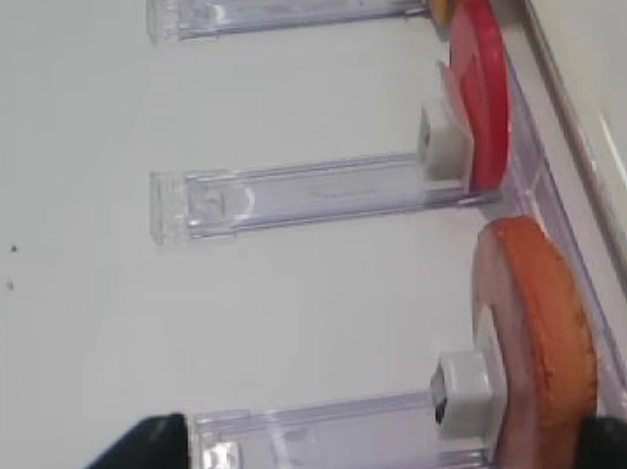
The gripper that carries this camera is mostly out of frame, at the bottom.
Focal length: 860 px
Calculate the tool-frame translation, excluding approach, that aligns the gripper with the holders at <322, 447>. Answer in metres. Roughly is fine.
Left by 0.02 meters, then down by 0.12 meters

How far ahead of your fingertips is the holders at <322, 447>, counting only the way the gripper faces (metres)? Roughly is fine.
0.18 meters

